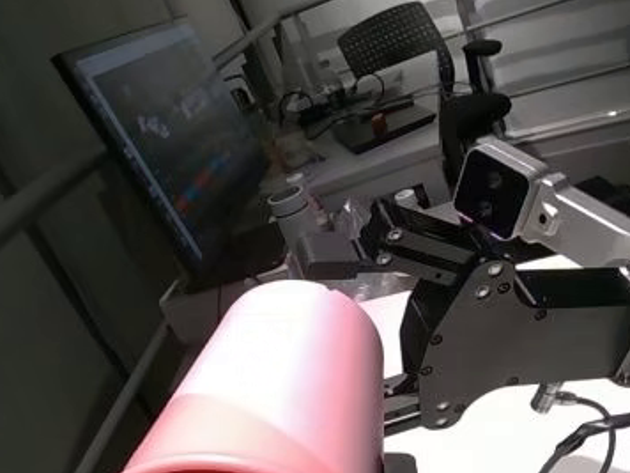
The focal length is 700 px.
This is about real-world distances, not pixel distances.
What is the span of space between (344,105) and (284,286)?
2.169 meters

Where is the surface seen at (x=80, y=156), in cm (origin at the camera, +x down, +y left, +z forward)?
(-13.9, 41.3, 124.7)

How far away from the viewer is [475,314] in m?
0.270

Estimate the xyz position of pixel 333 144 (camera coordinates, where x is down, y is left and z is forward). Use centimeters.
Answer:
(-25.1, -5.3, 192.5)

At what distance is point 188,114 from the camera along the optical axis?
4.241ft

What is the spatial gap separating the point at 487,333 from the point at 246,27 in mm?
3559

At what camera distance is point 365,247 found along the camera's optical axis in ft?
0.829

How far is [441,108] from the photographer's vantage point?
5.987 feet

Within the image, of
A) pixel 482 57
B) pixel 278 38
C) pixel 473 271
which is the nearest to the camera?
pixel 473 271

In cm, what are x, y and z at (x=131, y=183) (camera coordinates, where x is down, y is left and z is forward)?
(-7.4, 25.9, 100.2)

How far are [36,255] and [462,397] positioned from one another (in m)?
1.225

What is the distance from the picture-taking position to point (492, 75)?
3.549 metres

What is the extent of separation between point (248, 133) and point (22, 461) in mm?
837

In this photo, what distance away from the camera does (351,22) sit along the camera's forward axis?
3548 millimetres

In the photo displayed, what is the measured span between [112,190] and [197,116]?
0.226m

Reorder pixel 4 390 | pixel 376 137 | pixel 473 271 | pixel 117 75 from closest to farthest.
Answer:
pixel 473 271 < pixel 117 75 < pixel 4 390 < pixel 376 137

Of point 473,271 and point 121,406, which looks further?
point 121,406

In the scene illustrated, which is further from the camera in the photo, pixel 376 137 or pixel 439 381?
pixel 376 137

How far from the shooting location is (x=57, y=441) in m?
1.249

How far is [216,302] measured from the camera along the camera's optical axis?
127.2cm

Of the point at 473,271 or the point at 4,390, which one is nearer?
the point at 473,271

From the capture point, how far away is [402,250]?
24.8cm

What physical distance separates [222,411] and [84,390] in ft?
4.329
